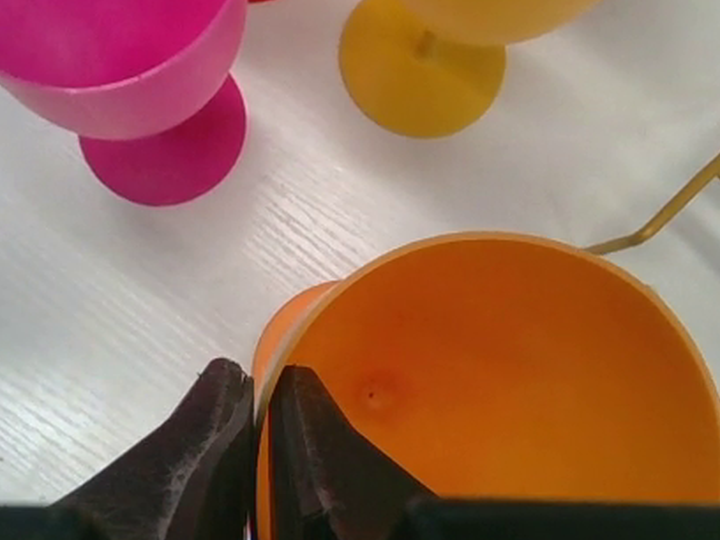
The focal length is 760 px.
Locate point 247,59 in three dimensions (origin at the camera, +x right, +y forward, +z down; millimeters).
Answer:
(-51, 341, -95)

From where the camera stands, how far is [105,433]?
0.317 metres

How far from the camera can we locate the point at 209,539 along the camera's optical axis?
3.31 inches

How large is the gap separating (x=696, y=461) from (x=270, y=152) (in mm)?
237

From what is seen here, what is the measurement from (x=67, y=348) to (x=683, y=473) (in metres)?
0.255

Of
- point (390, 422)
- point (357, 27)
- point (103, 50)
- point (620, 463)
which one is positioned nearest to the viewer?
point (620, 463)

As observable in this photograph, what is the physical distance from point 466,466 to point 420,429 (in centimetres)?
1.3

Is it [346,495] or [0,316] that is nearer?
[346,495]

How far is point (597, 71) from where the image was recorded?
361 millimetres

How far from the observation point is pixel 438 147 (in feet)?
1.142

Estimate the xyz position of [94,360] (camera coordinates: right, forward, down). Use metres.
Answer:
(-0.116, 0.319, 0.039)

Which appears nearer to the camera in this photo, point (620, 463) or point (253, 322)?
point (620, 463)

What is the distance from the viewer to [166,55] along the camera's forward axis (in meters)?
0.276

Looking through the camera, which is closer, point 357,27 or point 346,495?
point 346,495

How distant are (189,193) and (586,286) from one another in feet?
0.723

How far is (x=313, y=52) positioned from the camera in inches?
13.58

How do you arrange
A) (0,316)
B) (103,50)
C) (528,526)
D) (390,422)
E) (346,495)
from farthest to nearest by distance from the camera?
(0,316), (103,50), (390,422), (346,495), (528,526)

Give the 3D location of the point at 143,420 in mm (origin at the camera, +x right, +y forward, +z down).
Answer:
(-94, 320, 65)

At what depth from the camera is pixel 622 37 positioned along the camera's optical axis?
36.4 centimetres

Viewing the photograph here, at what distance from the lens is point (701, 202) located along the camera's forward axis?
36.1 cm

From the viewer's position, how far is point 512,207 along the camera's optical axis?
1.148ft

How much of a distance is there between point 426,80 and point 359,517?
293mm

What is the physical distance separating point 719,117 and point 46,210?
1.003ft
